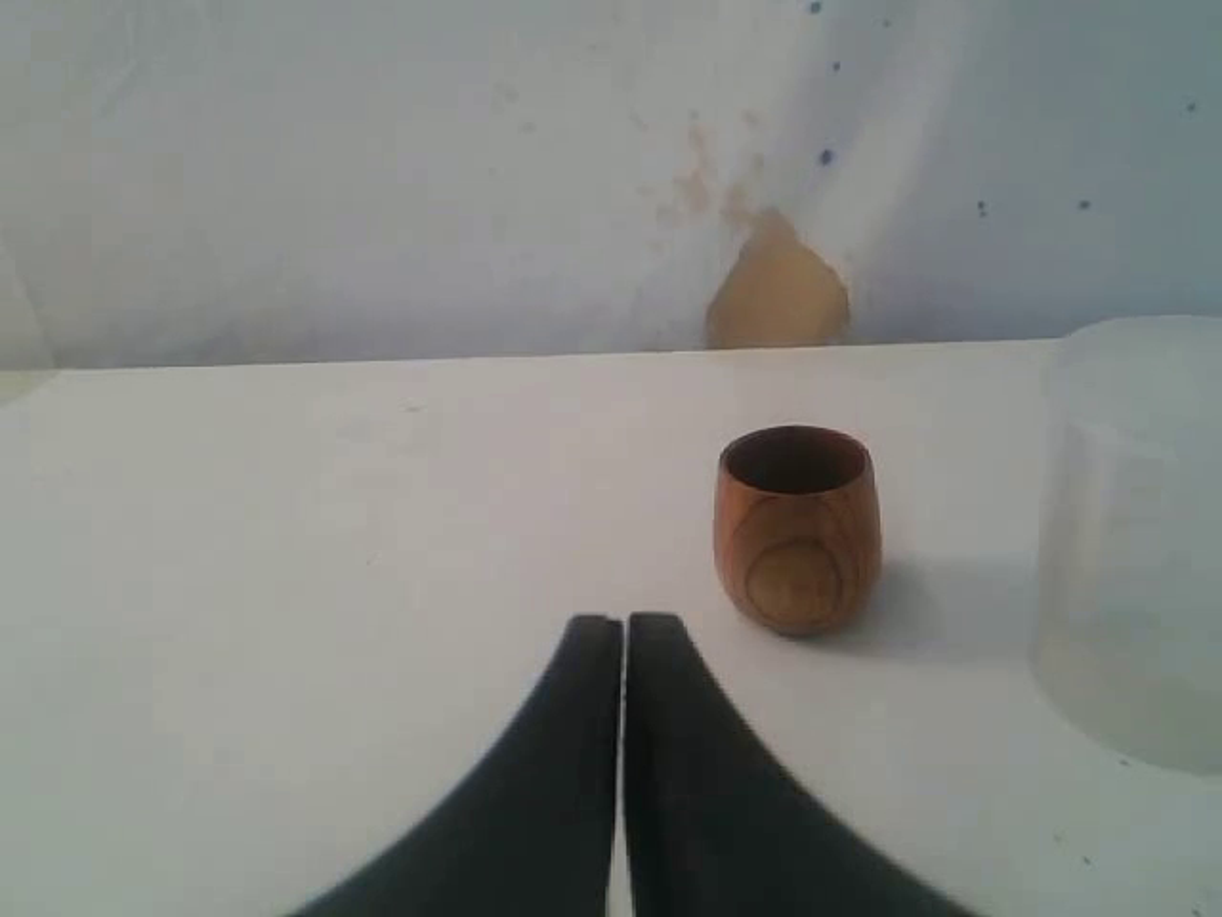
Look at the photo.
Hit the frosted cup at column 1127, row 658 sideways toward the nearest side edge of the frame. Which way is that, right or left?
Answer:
Right.
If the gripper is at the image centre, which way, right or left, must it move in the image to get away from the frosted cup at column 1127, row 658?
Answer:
Left.
